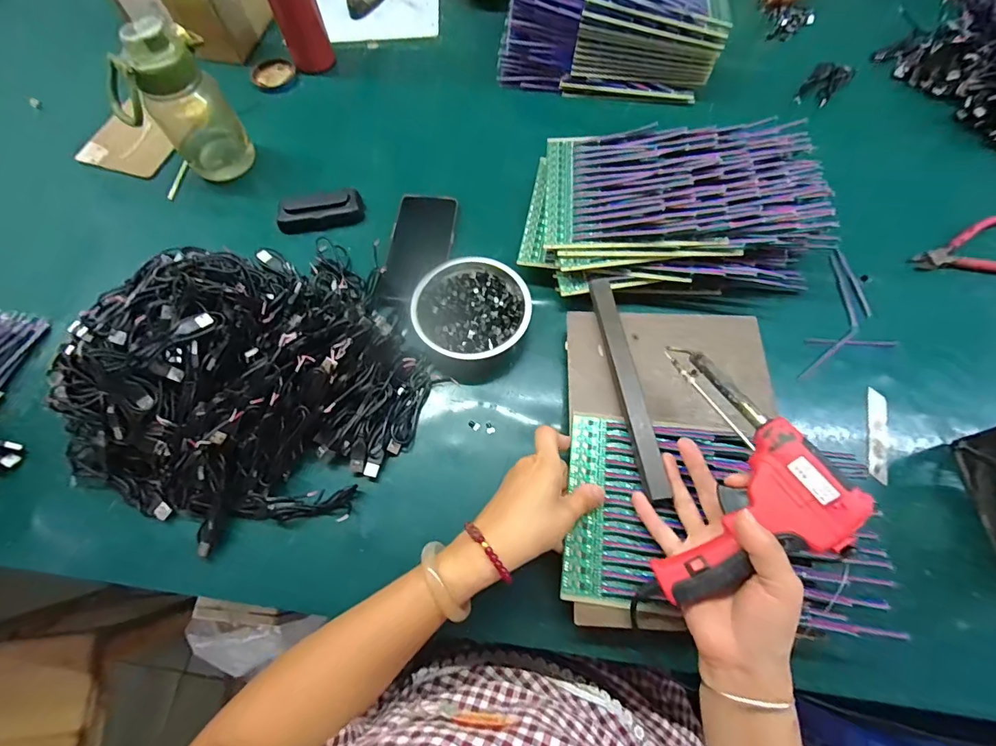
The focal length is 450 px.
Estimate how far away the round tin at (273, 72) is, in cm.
70.1
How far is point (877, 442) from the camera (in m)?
0.459
